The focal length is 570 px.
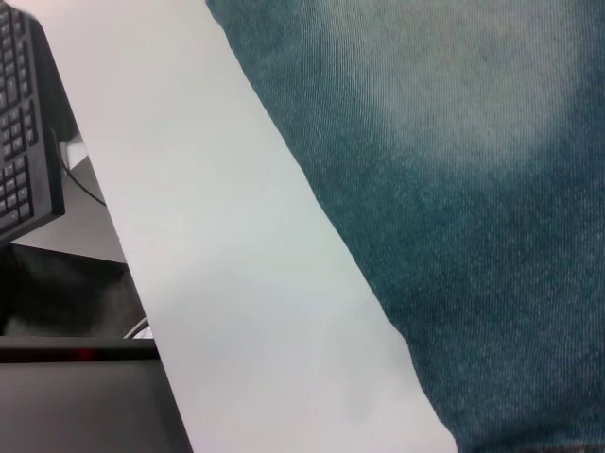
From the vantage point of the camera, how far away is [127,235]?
307 mm

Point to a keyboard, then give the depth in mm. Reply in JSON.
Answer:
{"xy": [24, 132], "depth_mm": 631}

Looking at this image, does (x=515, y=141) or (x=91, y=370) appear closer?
(x=515, y=141)

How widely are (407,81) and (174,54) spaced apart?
13.8 cm

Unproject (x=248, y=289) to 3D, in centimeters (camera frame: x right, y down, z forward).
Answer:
(-2.8, 2.8, 26.6)

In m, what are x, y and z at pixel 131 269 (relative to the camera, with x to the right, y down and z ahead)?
(-0.093, 0.022, 0.302)

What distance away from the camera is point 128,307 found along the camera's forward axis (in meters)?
1.21

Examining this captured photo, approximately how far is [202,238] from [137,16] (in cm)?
14.2

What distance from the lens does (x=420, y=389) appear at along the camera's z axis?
0.731 feet

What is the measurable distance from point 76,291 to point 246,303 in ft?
3.74

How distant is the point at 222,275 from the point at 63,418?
12.37 inches

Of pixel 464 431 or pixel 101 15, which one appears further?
pixel 101 15

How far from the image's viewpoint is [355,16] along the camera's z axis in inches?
10.11

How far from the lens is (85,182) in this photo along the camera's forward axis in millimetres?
642

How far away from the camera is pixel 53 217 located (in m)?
0.60

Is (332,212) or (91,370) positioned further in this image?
(91,370)

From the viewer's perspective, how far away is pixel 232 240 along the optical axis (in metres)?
0.27

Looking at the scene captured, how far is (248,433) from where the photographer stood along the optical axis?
0.26 metres
